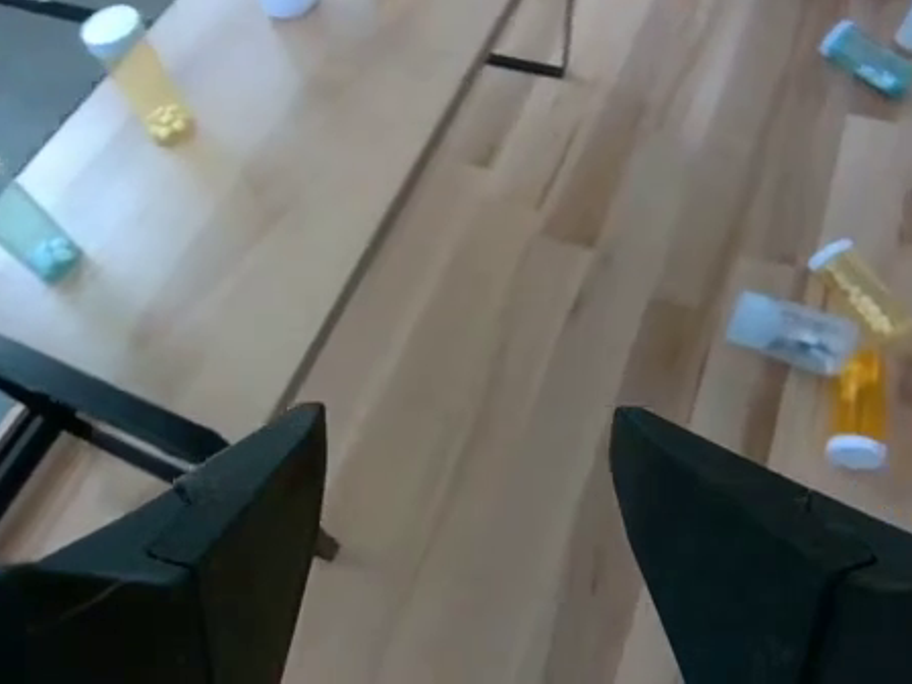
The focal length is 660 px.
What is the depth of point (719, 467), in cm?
8.1
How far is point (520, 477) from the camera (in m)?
0.380
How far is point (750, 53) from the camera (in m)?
0.511
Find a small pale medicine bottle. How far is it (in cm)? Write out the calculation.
Position in the image: (117, 41)
Opposite edges: (118, 87), (162, 64)
Size in the image = √((162 − 118)² + (87 − 64)²) = 50 px
True size ≈ 2.2 cm
Distance = focal length × true size ÷ size in the image = 660 × 2.2 ÷ 50 = 29.0 cm
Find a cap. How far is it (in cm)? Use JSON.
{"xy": [853, 452], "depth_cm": 34.1}
